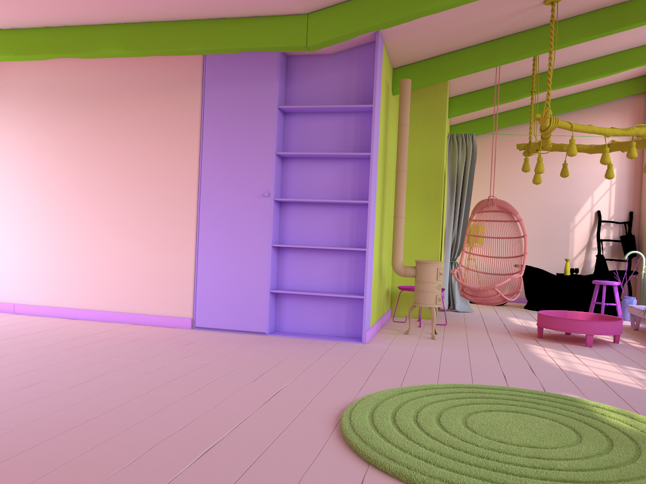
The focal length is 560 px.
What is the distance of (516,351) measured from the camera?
5471 mm

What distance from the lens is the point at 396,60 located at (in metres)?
6.37

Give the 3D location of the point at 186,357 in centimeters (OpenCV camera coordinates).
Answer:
(-111, 89, 456)

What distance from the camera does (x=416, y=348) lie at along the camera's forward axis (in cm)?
541

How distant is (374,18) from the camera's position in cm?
465

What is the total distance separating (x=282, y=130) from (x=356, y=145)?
80 cm

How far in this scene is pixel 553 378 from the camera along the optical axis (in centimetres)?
439

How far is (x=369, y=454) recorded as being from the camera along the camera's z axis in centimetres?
255

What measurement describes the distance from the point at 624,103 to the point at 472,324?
18.4 feet

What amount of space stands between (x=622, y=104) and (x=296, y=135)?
704 centimetres

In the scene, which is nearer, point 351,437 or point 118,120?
point 351,437

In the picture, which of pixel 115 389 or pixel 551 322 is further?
pixel 551 322

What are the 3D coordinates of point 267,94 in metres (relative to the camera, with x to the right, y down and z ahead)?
(-0.56, -1.56, 5.69)

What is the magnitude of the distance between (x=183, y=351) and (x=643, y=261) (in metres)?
7.70

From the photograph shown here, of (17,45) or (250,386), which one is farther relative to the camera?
(17,45)

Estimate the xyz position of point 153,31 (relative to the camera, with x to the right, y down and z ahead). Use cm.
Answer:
(-155, -199, 512)

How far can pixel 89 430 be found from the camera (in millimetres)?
2800

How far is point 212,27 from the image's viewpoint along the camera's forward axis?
16.4 feet

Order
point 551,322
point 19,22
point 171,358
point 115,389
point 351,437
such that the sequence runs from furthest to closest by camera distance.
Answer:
point 551,322 → point 19,22 → point 171,358 → point 115,389 → point 351,437

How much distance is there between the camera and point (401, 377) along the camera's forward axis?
4.18 metres

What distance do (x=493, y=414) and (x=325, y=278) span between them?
2882 millimetres

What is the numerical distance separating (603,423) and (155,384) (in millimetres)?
2751

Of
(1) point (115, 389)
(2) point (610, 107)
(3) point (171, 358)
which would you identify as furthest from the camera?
(2) point (610, 107)
